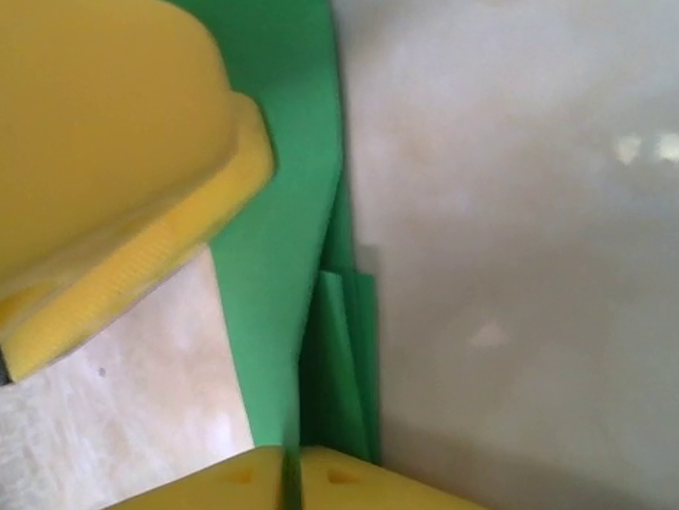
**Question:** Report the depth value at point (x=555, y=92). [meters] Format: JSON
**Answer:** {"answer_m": 0.062}

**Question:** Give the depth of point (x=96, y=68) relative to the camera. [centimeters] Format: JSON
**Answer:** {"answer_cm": 4.2}

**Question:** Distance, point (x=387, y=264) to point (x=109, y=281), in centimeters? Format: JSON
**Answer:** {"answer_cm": 4.3}

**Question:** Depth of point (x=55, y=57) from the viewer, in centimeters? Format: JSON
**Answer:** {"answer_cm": 3.9}

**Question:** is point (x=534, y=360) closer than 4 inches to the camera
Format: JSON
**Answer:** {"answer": true}

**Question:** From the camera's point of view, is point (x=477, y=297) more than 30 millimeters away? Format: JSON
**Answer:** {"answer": true}

